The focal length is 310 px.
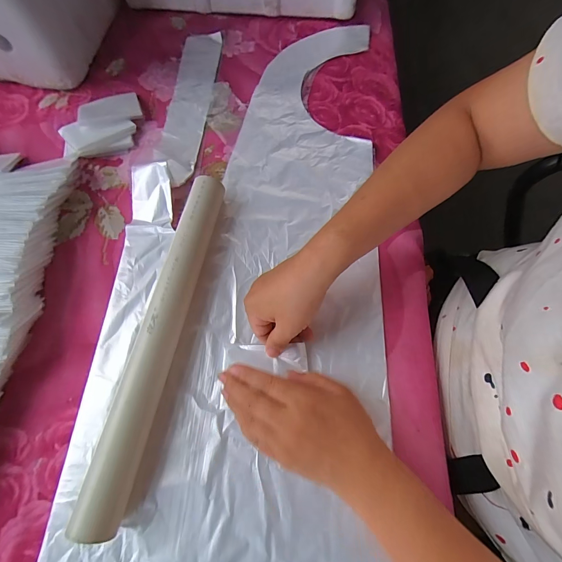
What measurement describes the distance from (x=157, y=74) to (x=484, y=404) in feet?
1.995

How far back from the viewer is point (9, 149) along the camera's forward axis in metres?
0.429

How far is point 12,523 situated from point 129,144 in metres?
0.432

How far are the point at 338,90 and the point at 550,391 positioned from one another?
457 mm

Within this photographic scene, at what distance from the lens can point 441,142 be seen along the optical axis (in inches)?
10.46

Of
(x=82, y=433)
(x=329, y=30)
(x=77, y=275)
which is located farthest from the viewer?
(x=329, y=30)

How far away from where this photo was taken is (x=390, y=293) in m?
0.351

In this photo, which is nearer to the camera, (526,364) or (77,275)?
(526,364)

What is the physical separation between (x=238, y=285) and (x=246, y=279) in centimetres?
1.2

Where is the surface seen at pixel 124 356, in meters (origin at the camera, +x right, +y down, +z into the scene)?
(-0.166, 0.080, 0.328)

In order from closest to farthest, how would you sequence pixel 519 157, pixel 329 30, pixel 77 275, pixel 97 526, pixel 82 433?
pixel 97 526, pixel 519 157, pixel 82 433, pixel 77 275, pixel 329 30

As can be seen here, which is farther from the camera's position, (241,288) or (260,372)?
(241,288)

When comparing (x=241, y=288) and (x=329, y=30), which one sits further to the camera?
(x=329, y=30)

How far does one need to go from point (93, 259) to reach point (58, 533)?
0.266 m

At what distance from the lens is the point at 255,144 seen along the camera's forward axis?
0.423 meters

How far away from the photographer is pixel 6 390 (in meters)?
0.313

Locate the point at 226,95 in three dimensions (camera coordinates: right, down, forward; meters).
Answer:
(-0.080, -0.272, 0.452)

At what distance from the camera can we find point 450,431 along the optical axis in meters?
0.318

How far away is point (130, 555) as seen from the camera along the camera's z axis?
0.264 metres

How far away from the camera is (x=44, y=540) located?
0.269 m

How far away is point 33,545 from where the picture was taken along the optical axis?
0.268 m

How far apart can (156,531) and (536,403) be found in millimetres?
316

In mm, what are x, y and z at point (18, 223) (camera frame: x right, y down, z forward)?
(-290, -64, 340)
